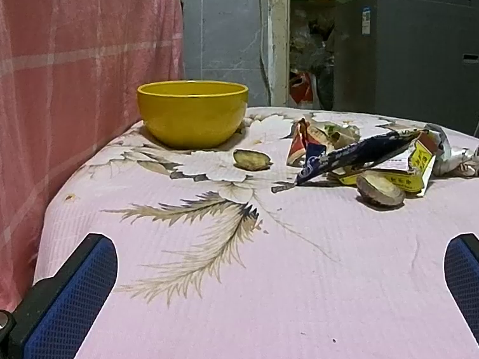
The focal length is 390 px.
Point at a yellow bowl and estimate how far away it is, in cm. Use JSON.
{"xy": [192, 111], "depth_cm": 41.1}
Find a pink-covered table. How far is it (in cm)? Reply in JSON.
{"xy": [307, 333], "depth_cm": 15.0}
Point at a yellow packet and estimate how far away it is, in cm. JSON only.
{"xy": [417, 168], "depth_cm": 29.2}
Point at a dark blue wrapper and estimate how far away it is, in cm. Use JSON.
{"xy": [354, 152], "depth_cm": 30.7}
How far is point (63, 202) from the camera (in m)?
0.262
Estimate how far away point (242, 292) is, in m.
0.179
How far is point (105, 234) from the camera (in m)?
0.219
